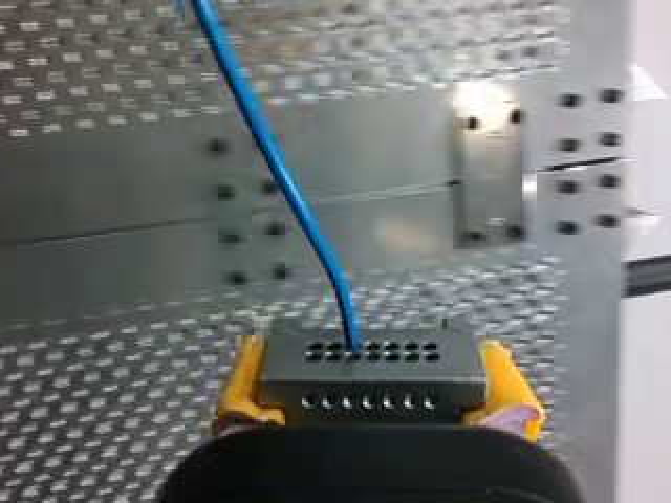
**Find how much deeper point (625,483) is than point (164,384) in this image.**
8.4 centimeters

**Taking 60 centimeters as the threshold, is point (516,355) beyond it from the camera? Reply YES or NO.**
NO

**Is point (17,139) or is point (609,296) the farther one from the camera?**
point (609,296)

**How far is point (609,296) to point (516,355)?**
8.3 centimeters

